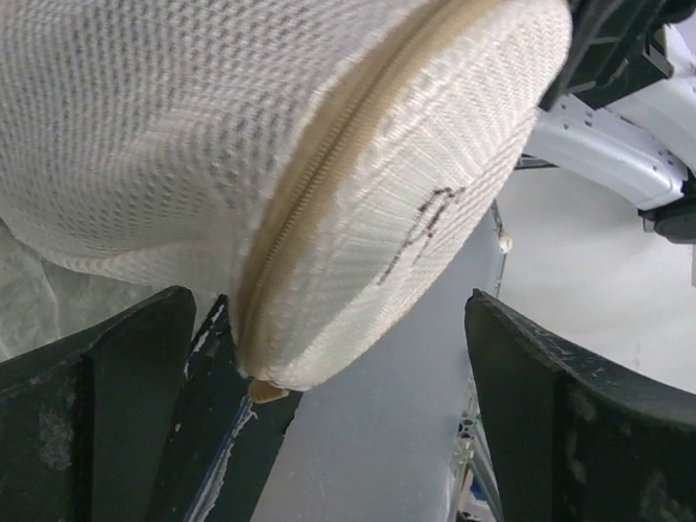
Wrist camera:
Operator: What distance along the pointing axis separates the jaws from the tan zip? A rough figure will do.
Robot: ~1 cm
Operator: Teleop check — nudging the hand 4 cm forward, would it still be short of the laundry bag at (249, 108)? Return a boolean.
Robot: False
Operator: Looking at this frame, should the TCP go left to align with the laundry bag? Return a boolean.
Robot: True
